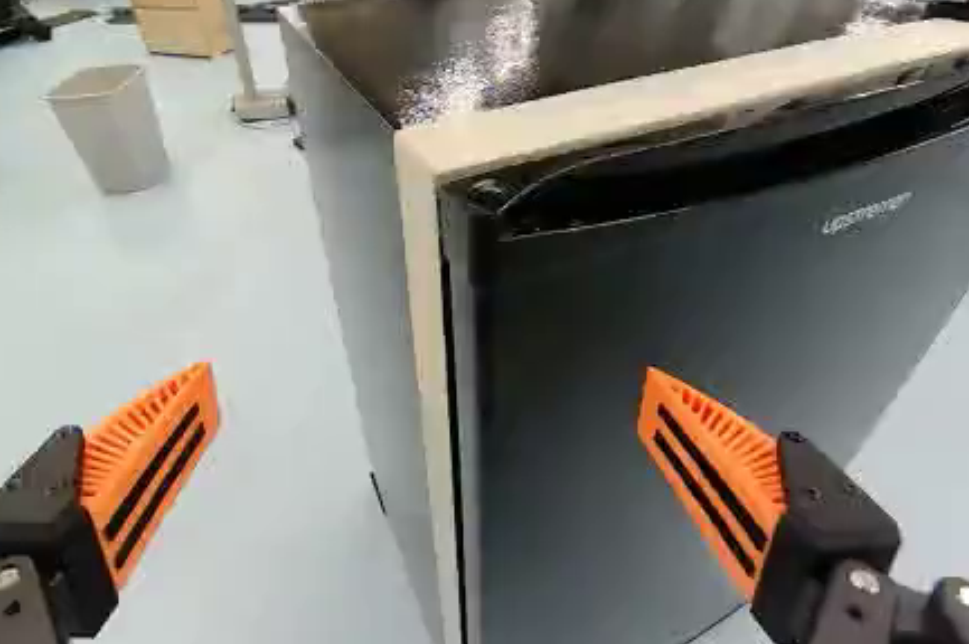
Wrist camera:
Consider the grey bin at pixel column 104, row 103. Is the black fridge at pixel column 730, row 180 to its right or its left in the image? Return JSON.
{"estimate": "right"}

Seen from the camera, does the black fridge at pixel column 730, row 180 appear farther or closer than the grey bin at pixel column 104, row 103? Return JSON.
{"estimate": "closer"}

